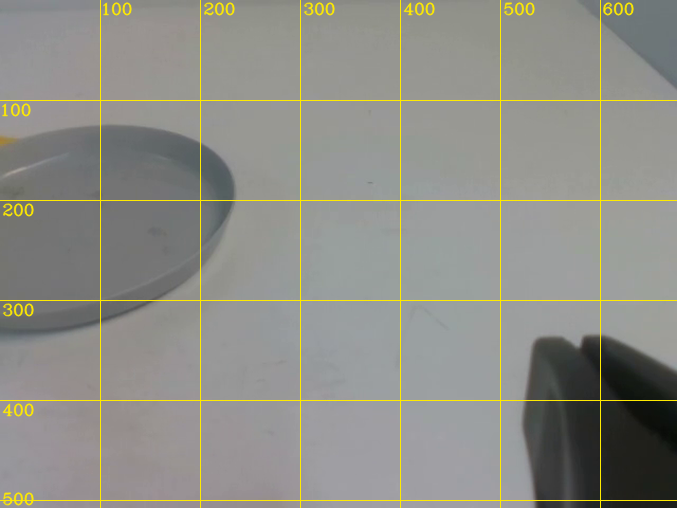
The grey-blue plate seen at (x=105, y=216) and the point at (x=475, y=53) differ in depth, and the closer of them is the grey-blue plate seen at (x=105, y=216).
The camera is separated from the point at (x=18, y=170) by 43.9 cm.
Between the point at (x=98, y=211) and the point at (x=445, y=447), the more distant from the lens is the point at (x=98, y=211).
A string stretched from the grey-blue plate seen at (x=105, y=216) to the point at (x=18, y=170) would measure 8.7 cm.
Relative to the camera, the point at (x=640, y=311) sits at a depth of 34.1 cm.
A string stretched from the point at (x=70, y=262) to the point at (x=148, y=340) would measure 8.2 cm.
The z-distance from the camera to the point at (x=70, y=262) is 36.5 cm.
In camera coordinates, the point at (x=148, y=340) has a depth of 31.9 cm.
